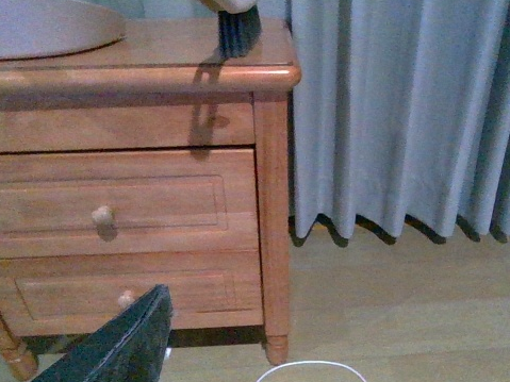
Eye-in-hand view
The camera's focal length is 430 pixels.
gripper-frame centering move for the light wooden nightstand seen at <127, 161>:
21.5 cm left / 12.9 cm down
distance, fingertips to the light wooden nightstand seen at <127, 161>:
44.8 cm
